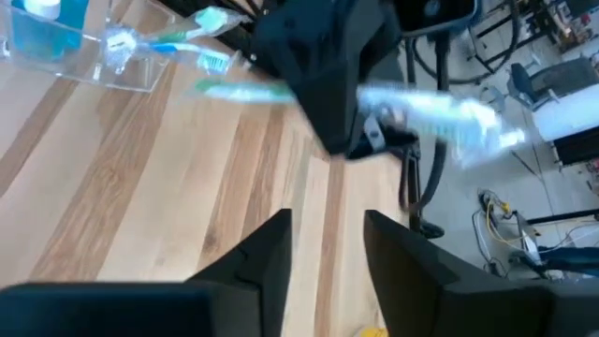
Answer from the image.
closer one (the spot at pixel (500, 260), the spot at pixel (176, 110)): the spot at pixel (176, 110)
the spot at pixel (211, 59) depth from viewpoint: 25.6 cm
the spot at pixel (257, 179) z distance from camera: 41.8 cm
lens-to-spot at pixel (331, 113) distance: 11.9 cm
